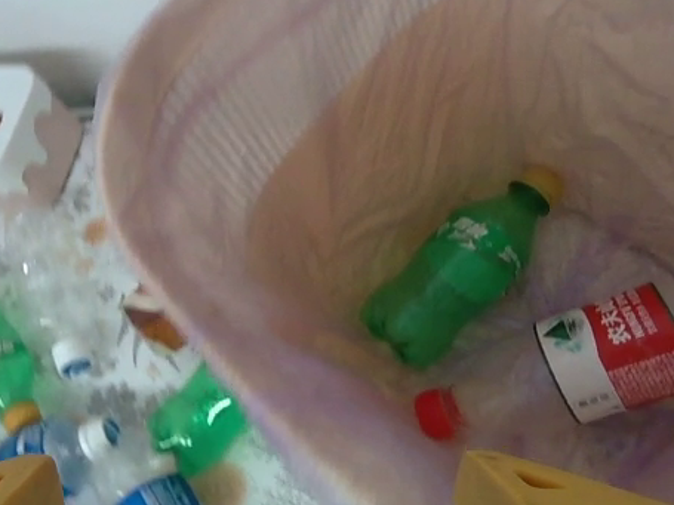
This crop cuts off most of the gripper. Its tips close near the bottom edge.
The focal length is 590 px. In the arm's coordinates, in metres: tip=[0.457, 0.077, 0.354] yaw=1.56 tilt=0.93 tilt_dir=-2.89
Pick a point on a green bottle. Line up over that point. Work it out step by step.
Green bottle: at (454, 279)
Going straight down, the gripper lands at: (317, 495)
Gap right in the picture ≈ 0.036 m
Gap up in the picture ≈ 0.141 m
Picture right, in the arm's axes = (cos(yaw), sin(yaw)) = (cos(1.56), sin(1.56)) = (0.011, 1.000)
Picture up, in the arm's axes = (-sin(yaw), cos(yaw)) = (-1.000, 0.011)
Move = gap right × picture right + gap up × picture up = 0.036 × (0.011, 1.000) + 0.141 × (-1.000, 0.011) = (-0.141, 0.038) m
Target = tip + move = (0.457, 0.077) + (-0.141, 0.038) = (0.316, 0.115) m
Distance to move = √((-0.141)² + 0.038²) = 0.146 m
Already lined up (within 0.02 m)? 0.146 ≥ 0.02, so no
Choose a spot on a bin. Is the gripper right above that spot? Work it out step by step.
Bin: at (209, 212)
Going straight down, the gripper lands at: (317, 495)
Gap right in the picture ≈ -0.054 m
Gap up in the picture ≈ 0.111 m
Picture right, in the arm's axes = (cos(yaw), sin(yaw)) = (cos(1.56), sin(1.56)) = (0.011, 1.000)
Picture up, in the arm's axes = (-sin(yaw), cos(yaw)) = (-1.000, 0.011)
Move = gap right × picture right + gap up × picture up = -0.054 × (0.011, 1.000) + 0.111 × (-1.000, 0.011) = (-0.112, -0.053) m
Target = tip + move = (0.457, 0.077) + (-0.112, -0.053) = (0.345, 0.024) m
Distance to move = √((-0.112)² + (-0.053)²) = 0.124 m
Lined up (within 0.02 m)? 0.124 ≥ 0.02, so no
